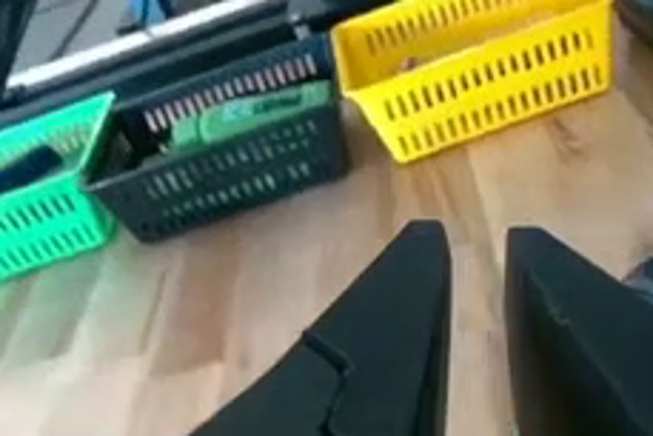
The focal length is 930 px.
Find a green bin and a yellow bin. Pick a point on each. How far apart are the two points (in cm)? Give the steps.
Green bin: pixel (35, 226), depth ≈ 54.1 cm
Yellow bin: pixel (486, 52), depth ≈ 48.8 cm
Gap across the image ≈ 27.7 cm
Depth gap = 54.1 - 48.8 = 5.3 cm
Straight-line distance = √(gap across the image² + depth gap²) = √(27.7² + 5.3²) = 28.2 cm
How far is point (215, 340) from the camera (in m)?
0.438
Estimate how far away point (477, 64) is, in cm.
49.0
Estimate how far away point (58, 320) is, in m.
0.499
